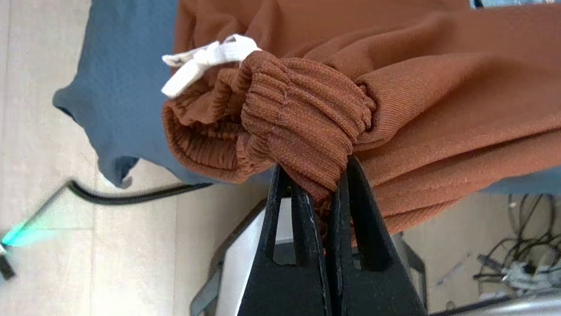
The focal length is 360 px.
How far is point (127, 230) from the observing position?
915mm

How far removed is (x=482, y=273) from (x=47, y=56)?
4.744 ft

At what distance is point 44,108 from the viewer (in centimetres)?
87.6

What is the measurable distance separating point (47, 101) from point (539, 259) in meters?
1.605

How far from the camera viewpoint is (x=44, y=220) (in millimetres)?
861

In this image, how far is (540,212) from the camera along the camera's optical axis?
1.274m

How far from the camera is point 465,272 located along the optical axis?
1.175 metres

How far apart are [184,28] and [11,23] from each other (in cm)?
75.7

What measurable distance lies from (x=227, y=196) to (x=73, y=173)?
0.387 metres

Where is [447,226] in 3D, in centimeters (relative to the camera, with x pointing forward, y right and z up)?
(117.1, 55.3, -22.8)

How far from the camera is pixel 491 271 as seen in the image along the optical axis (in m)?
1.202

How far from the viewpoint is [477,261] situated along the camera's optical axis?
119.1 centimetres

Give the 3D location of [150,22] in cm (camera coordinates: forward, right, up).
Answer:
(40.2, -14.4, 14.9)

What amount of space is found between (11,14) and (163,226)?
626mm

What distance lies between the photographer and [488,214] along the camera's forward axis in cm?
122.3

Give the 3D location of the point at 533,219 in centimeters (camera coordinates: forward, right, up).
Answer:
(126.3, 91.1, -22.3)

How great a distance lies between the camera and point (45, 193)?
865 mm

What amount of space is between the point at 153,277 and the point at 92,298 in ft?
0.489
